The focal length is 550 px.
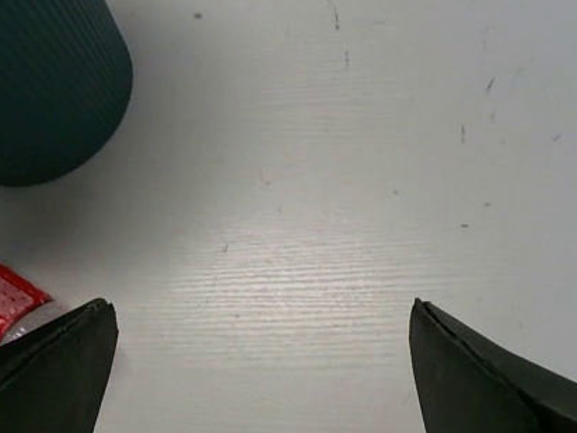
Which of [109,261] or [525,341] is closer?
[525,341]

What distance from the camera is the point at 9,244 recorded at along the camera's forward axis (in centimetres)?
40.1

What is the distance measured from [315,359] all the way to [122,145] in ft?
0.71

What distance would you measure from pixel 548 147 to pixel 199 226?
0.820 feet

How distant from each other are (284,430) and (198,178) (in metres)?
0.19

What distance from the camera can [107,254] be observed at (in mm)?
391

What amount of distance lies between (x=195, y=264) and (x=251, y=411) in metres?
0.11

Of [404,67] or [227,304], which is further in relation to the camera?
[404,67]

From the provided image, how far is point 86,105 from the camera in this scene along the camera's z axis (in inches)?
14.90

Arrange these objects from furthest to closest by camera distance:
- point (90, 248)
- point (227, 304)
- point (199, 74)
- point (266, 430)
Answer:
point (199, 74), point (90, 248), point (227, 304), point (266, 430)

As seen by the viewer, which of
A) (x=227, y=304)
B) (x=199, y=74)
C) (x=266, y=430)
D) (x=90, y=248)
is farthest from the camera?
(x=199, y=74)

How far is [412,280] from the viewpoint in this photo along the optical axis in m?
0.36

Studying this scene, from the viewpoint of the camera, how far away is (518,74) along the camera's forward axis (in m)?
0.41

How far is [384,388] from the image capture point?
1.122 feet

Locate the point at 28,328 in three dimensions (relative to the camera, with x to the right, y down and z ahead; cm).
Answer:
(-15.8, 6.8, 32.6)

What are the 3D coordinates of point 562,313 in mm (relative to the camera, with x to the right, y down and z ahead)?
(175, 62, 347)

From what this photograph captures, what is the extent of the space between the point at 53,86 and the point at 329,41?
205 millimetres

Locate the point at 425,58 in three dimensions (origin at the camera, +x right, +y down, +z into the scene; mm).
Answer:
(102, -117, 417)

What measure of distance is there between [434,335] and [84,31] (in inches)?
12.23

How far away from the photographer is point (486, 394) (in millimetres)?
93

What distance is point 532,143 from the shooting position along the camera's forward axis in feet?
1.27

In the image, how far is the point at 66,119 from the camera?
0.37 metres

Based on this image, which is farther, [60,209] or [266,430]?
[60,209]
